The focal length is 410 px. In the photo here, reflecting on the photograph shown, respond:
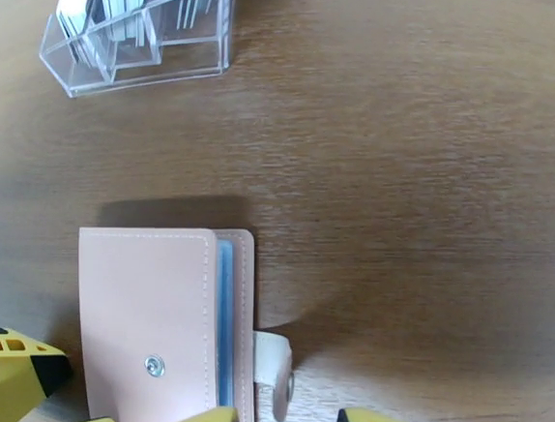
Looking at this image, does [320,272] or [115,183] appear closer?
[320,272]

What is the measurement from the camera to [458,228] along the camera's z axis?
150 mm

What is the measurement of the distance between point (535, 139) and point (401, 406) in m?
0.126

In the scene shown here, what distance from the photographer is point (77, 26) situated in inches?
5.54

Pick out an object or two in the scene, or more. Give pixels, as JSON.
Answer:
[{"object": "clear rack", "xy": [164, 52]}]

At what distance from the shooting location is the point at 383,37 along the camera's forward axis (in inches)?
6.46

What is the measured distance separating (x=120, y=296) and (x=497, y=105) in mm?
175

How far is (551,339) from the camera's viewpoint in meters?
0.136

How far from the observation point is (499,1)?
0.504 feet

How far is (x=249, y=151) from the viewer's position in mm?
172

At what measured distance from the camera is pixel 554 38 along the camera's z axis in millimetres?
147

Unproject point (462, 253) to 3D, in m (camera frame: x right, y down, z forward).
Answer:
(0.073, 0.017, 0.149)

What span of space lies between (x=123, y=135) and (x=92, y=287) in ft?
0.245

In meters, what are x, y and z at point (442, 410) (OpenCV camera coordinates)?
(0.067, 0.083, 0.144)

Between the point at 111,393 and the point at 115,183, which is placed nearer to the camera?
the point at 111,393

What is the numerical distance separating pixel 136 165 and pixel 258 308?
0.086m

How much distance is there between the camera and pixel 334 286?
6.25 inches
